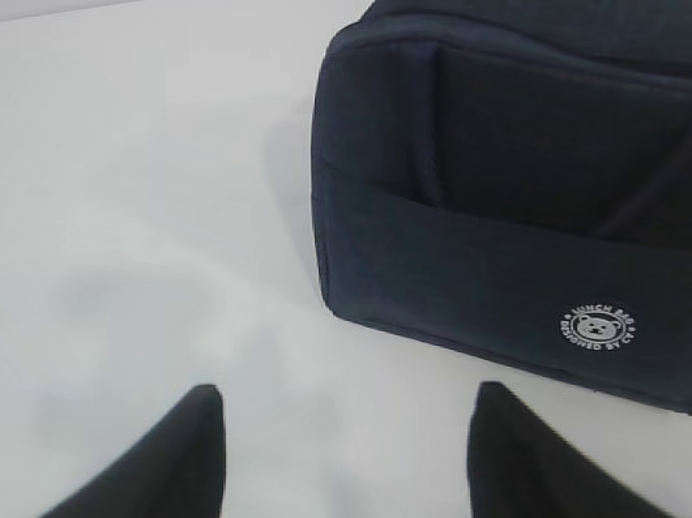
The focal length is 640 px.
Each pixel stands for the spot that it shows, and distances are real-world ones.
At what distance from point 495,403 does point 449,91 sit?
0.184 metres

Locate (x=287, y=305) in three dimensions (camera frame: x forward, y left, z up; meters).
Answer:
(0.416, 0.038, -0.031)

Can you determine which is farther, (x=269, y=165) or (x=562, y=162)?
(x=269, y=165)

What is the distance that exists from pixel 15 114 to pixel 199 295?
0.268m

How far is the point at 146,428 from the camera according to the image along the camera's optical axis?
0.371 metres

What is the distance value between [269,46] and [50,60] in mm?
204

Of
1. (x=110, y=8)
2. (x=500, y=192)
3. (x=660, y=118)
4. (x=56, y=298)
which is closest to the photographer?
(x=660, y=118)

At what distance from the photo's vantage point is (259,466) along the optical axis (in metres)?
0.354

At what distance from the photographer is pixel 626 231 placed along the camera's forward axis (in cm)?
27.2

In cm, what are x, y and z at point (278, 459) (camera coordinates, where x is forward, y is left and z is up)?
(35.6, 3.7, -11.1)

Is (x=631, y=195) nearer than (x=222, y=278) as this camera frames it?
Yes

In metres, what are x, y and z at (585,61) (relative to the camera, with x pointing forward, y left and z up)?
(0.251, -0.092, 0.076)

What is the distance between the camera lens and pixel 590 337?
318mm

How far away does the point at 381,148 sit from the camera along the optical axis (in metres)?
0.294

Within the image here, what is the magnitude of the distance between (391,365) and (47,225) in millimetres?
275

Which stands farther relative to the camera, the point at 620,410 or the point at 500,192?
the point at 620,410

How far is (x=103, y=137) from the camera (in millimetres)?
524

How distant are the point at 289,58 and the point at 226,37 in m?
0.070

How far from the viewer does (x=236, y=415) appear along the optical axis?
0.373 m

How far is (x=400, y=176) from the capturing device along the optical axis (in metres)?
0.301

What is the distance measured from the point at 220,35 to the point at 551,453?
22.81 inches

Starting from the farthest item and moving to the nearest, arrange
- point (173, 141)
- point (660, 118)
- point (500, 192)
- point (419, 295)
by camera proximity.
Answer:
point (173, 141) → point (419, 295) → point (500, 192) → point (660, 118)

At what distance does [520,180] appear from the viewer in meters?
0.278
